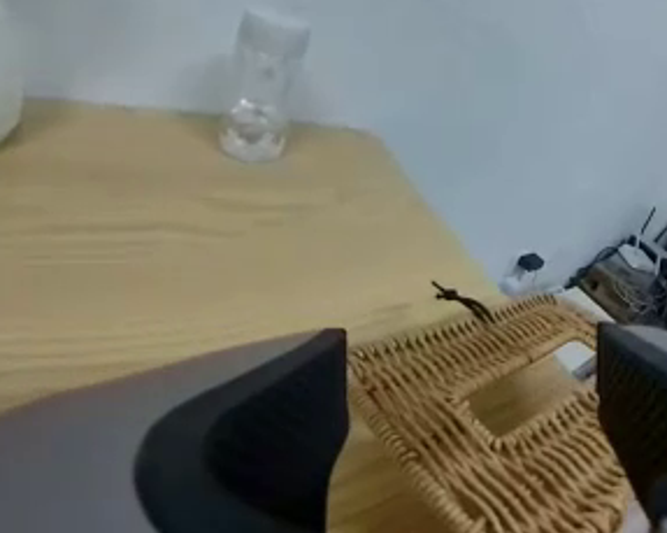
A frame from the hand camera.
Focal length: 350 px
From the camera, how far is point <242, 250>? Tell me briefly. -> The distance from the camera to point <242, 250> is 28cm.
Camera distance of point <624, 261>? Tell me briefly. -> Along the camera's viewing axis, point <624, 261> is 118cm out.
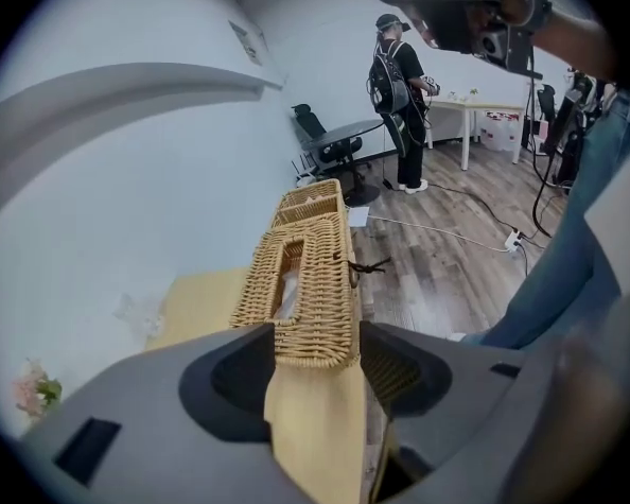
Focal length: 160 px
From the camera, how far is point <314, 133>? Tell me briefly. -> The distance from the camera to point <314, 133> is 176cm.
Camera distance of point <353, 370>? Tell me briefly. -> Along the camera's viewing axis, point <353, 370> is 17cm out.
